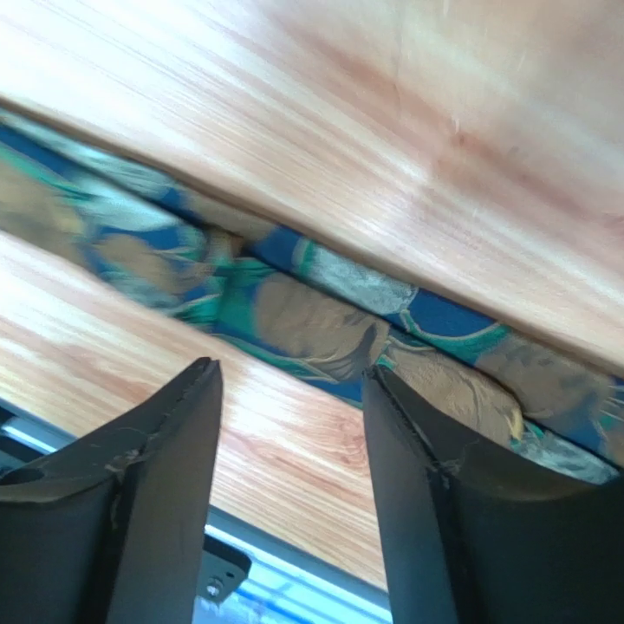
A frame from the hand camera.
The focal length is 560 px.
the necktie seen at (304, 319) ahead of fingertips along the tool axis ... 50 millimeters
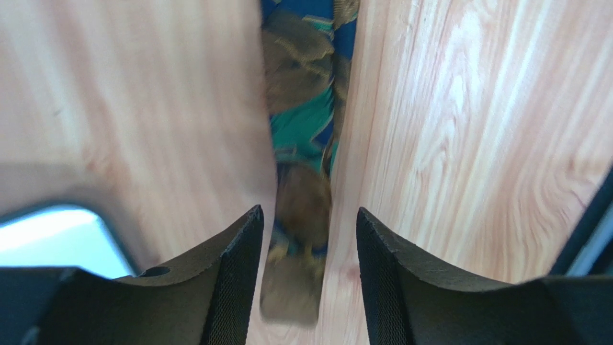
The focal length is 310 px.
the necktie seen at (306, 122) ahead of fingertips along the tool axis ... 23 millimeters
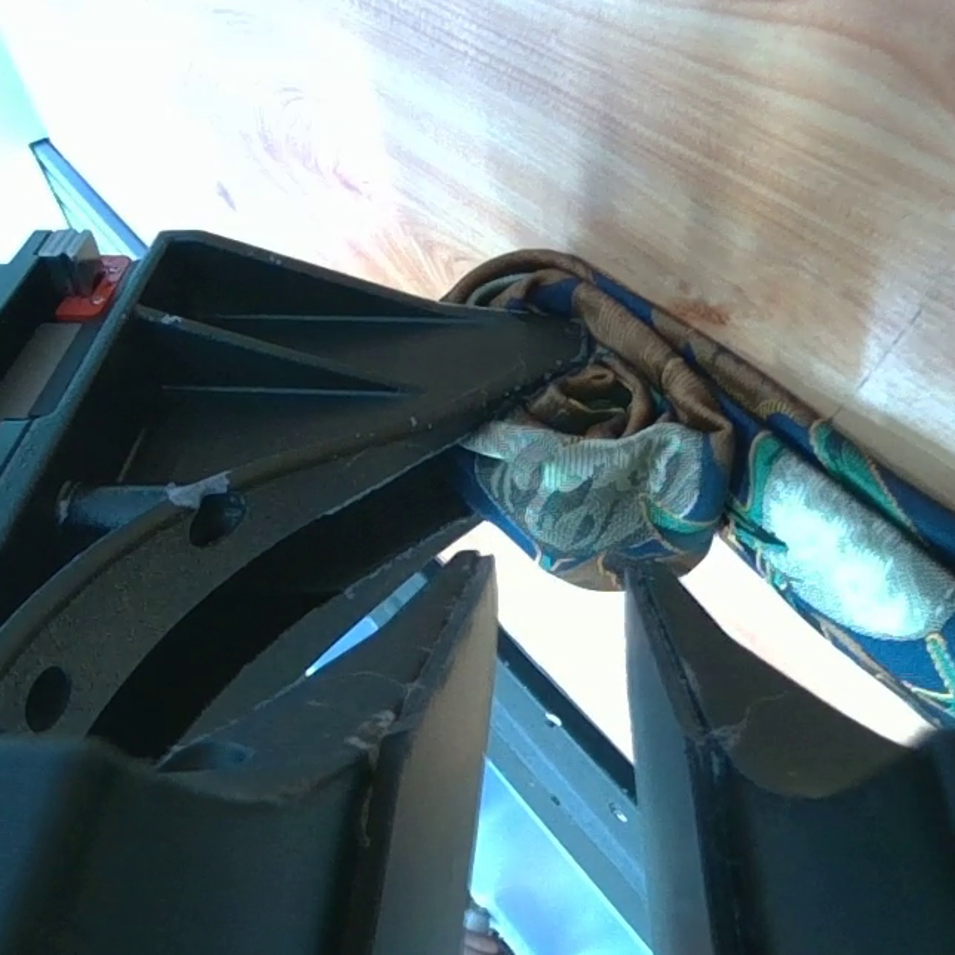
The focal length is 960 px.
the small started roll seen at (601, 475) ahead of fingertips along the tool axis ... 19 millimeters
